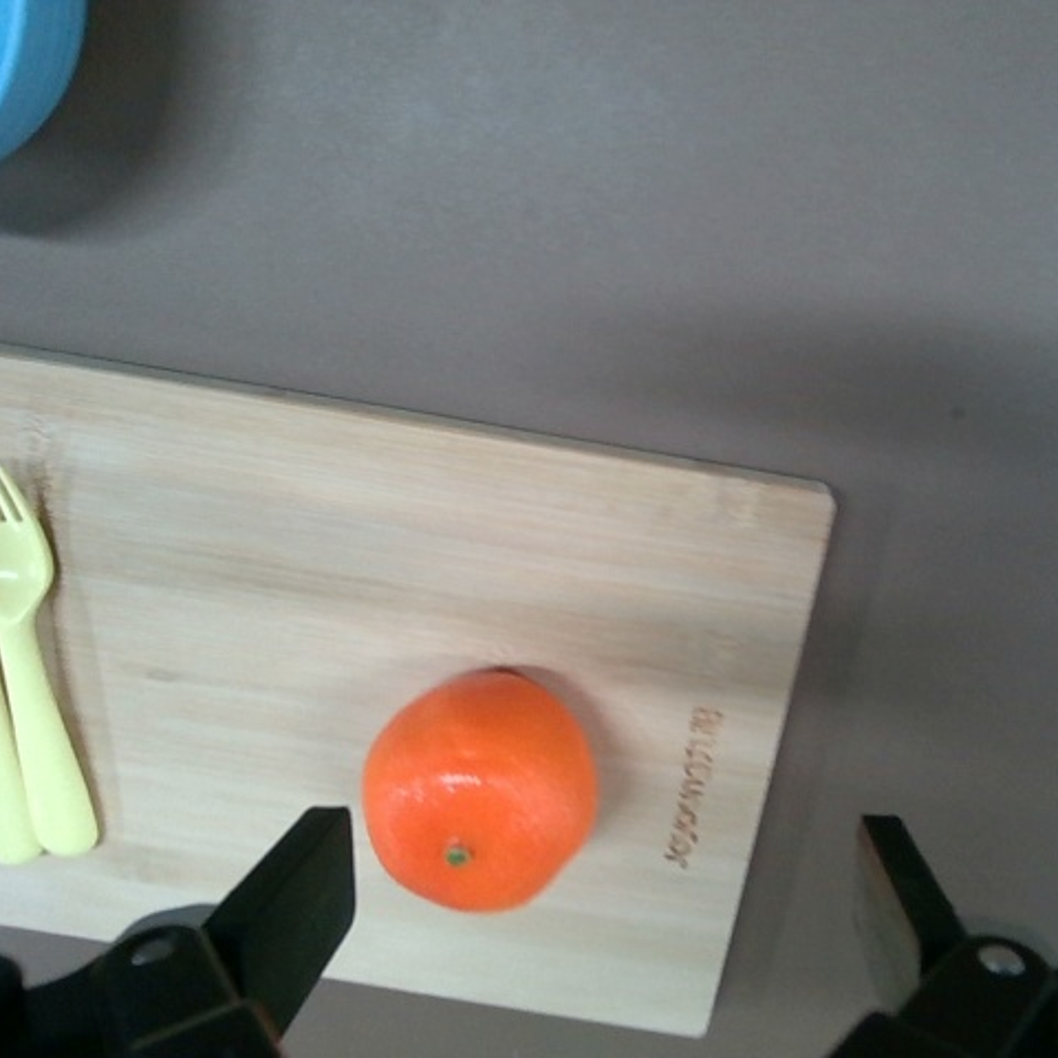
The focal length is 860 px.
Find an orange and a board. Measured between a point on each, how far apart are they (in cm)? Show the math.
Orange: pixel (479, 776), depth ≈ 25.7 cm
Board: pixel (283, 563), depth ≈ 29.0 cm
Gap across the image ≈ 9.7 cm
Depth gap = 29.0 − 25.7 = 3.3 cm
Straight-line distance = √(gap across the image² + depth gap²) = √(9.7² + 3.3²) = 10.2 cm
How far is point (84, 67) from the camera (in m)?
0.252
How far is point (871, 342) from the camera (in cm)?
27.2
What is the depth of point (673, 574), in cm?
28.6
